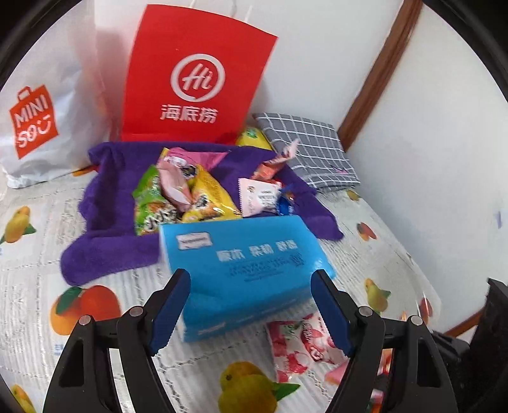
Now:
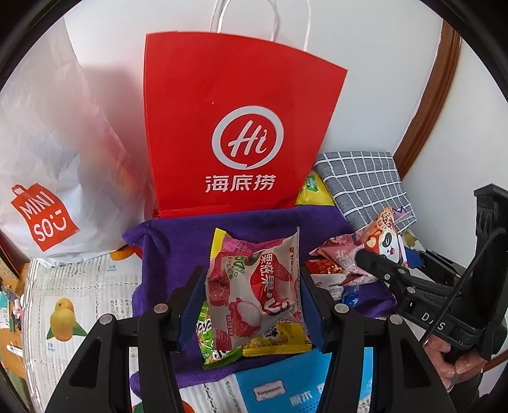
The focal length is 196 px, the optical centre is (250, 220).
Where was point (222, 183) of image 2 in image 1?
[174, 112]
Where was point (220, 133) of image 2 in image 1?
[178, 71]
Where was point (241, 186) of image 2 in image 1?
[189, 117]
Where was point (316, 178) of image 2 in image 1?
[256, 130]
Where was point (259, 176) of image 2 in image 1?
[203, 109]
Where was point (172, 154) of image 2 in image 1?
[142, 83]
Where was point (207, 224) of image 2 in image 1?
[158, 148]
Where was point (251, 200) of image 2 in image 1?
[196, 132]
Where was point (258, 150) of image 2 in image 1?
[204, 86]
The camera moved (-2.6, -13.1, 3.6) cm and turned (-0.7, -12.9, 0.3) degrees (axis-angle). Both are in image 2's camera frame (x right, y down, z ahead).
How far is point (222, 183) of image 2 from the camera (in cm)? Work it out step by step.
Same point in image 1: (174, 112)
Lens distortion: too large to triangulate
Estimated depth: about 24.8 cm
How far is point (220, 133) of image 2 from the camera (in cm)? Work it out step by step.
Same point in image 1: (178, 71)
Lens distortion: too large to triangulate
Estimated depth: about 19.2 cm
